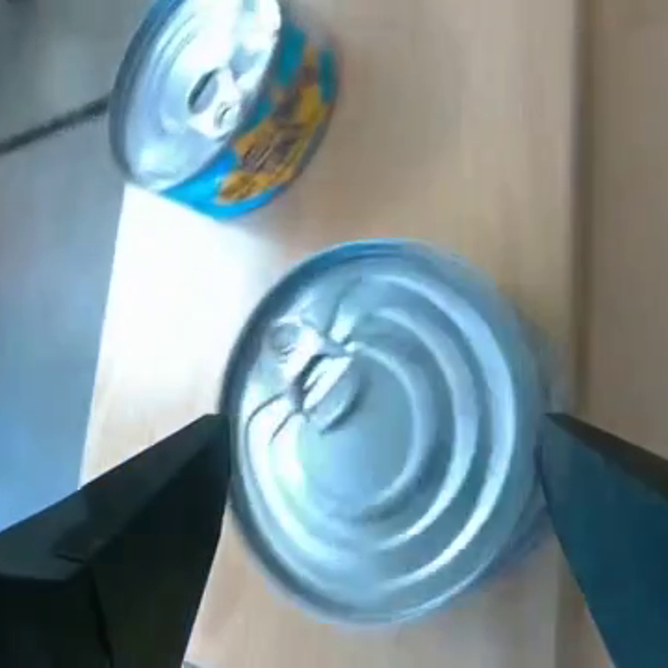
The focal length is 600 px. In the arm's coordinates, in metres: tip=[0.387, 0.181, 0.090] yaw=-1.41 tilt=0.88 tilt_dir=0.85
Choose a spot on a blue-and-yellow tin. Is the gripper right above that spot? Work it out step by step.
Blue-and-yellow tin: pixel (225, 84)
Spot straight below the gripper: (445, 453)
Gap right in the image ≈ -0.064 m
Gap up in the image ≈ 0.118 m
Image right, in the arm's axes = (cos(yaw), sin(yaw)) = (cos(-1.41), sin(-1.41)) = (0.160, -0.987)
Image up, in the arm's axes = (-sin(yaw), cos(yaw)) = (0.987, 0.160)
Move = gap right * image right + gap up * image up = -0.064 * (0.160, -0.987) + 0.118 * (0.987, 0.160) = (0.106, 0.082) m
Goal = tip + move = (0.387, 0.181) + (0.106, 0.082) = (0.493, 0.263) m
Distance to move = sqrt(0.106^2 + 0.082^2) = 0.134 m
Lined up (within 0.02 m)? 0.134 >= 0.02, so no
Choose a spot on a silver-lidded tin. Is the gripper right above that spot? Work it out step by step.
Silver-lidded tin: pixel (379, 457)
Spot straight below the gripper: (445, 453)
Gap right in the image ≈ -0.015 m
Gap up in the image ≈ 0.000 m
Image right, in the arm's axes = (cos(yaw), sin(yaw)) = (cos(-1.41), sin(-1.41)) = (0.160, -0.987)
Image up, in the arm's axes = (-sin(yaw), cos(yaw)) = (0.987, 0.160)
Move = gap right * image right + gap up * image up = -0.015 * (0.160, -0.987) + 0.000 * (0.987, 0.160) = (-0.002, 0.015) m
Goal = tip + move = (0.387, 0.181) + (-0.002, 0.015) = (0.385, 0.196) m
Distance to move = sqrt((-0.002)^2 + 0.015^2) = 0.015 m
Lined up (within 0.02 m)? 0.015 < 0.02, so yes
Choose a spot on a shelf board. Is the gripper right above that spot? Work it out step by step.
Shelf board: pixel (667, 223)
Spot straight below the gripper: (445, 453)
Gap right in the image ≈ 0.040 m
Gap up in the image ≈ 0.070 m
Image right, in the arm's axes = (cos(yaw), sin(yaw)) = (cos(-1.41), sin(-1.41)) = (0.160, -0.987)
Image up, in the arm's axes = (-sin(yaw), cos(yaw)) = (0.987, 0.160)
Move = gap right * image right + gap up * image up = 0.040 * (0.160, -0.987) + 0.070 * (0.987, 0.160) = (0.075, -0.028) m
Goal = tip + move = (0.387, 0.181) + (0.075, -0.028) = (0.462, 0.153) m
Distance to move = sqrt(0.075^2 + (-0.028)^2) = 0.080 m
Lined up (within 0.02 m)? 0.080 >= 0.02, so no
